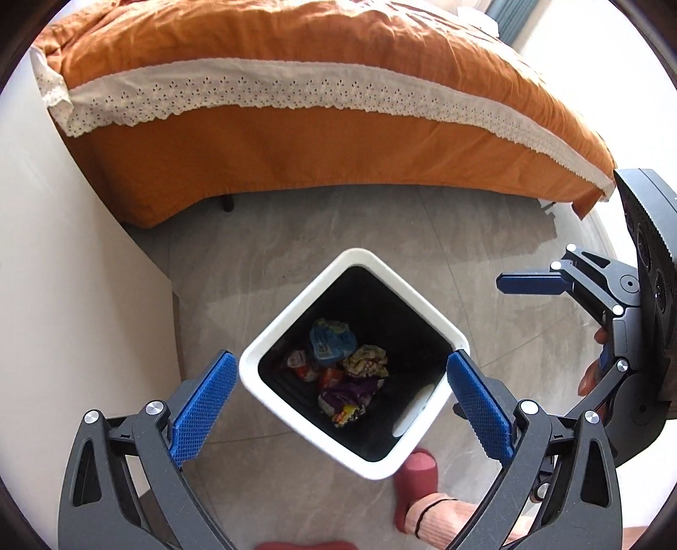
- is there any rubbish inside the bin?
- yes, there's some in it
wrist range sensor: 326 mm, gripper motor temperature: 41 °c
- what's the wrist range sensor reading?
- it reads 326 mm
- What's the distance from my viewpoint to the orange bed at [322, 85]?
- about 11.4 in
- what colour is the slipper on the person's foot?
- the slipper is a dark pinkish red.
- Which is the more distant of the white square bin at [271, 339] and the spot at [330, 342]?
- the spot at [330, 342]
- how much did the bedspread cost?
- can't tell from the photo
